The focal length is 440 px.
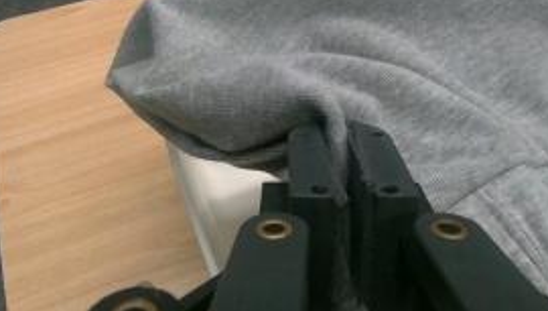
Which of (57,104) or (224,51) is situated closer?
(224,51)

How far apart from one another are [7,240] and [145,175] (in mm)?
83

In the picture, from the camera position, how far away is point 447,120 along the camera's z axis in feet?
0.444

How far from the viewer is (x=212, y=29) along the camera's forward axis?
0.437 feet

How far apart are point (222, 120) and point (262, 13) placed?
0.042m

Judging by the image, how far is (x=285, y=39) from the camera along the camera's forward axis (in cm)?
13.8

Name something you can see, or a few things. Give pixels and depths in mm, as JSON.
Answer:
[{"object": "garment", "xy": [469, 43], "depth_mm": 152}]

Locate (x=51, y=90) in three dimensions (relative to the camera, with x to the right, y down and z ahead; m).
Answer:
(-0.159, -0.047, 0.318)

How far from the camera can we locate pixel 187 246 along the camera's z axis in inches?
10.08

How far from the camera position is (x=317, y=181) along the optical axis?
83 millimetres

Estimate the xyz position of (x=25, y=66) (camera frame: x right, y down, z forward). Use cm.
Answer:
(-18.5, -6.7, 33.1)

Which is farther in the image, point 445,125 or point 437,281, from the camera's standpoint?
point 445,125

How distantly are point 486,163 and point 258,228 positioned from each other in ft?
0.305

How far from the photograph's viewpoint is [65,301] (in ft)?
0.786

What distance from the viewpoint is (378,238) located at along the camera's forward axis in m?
0.079

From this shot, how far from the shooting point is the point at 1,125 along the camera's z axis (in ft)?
0.988

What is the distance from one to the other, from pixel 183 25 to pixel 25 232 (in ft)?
0.632

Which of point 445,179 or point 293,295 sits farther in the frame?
point 445,179
